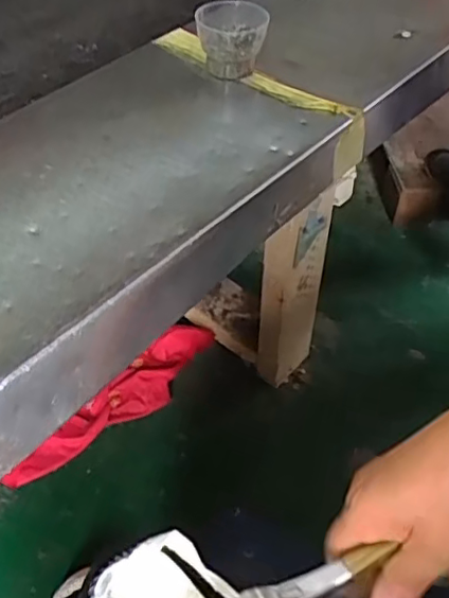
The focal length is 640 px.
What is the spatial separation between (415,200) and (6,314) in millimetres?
1154

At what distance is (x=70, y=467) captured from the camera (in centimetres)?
107.3

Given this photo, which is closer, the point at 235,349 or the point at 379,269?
the point at 235,349

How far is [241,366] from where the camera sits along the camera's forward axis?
1160mm

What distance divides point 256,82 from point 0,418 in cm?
35.9

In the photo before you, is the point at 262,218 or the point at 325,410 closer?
the point at 262,218

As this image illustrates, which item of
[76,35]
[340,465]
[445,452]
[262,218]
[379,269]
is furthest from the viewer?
[379,269]

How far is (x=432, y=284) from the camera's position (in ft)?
4.352

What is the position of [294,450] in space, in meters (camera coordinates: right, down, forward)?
(0.121, 0.258, 1.128)

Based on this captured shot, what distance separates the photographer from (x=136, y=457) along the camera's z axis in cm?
107.6

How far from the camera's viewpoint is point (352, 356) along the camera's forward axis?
121.9 cm

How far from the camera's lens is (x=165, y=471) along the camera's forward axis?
107.7cm

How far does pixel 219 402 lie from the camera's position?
113.9 cm

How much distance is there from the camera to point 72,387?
389 mm

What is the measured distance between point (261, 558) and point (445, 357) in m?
0.487

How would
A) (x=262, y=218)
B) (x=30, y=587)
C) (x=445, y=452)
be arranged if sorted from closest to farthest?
1. (x=445, y=452)
2. (x=262, y=218)
3. (x=30, y=587)

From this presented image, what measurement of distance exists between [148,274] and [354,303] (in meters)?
0.931

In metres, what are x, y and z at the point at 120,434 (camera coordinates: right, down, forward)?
(-0.177, 0.227, 1.096)

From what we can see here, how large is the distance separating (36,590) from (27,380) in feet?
2.353

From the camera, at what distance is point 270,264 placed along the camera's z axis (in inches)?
34.71

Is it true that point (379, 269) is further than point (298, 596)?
Yes

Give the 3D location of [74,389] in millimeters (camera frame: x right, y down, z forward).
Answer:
(-91, 55, 390)

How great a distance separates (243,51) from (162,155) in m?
0.136
